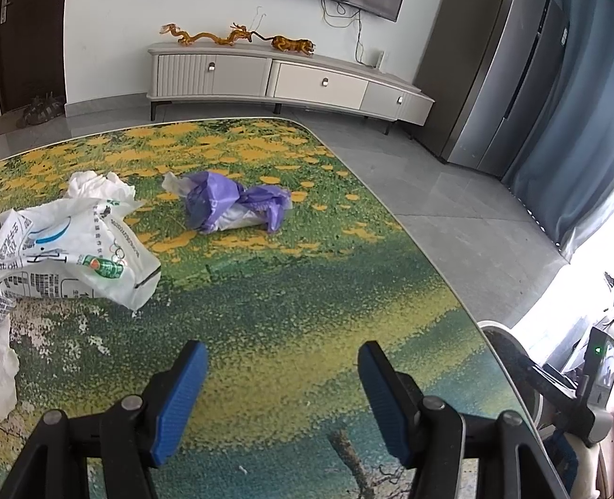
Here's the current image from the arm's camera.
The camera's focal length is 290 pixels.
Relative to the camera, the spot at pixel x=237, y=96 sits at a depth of 137.2 centimeters.
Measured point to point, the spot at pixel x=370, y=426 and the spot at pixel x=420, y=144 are 223.1 centimeters apart.
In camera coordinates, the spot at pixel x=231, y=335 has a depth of 13.0 centimeters.
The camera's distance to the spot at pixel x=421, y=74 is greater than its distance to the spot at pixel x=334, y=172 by 155.9 centimeters.
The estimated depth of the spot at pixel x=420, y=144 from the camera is 198.8 centimeters.
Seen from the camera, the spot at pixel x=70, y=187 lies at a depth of 13.7 centimeters.
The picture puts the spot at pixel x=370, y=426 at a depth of 11.3 centimeters.
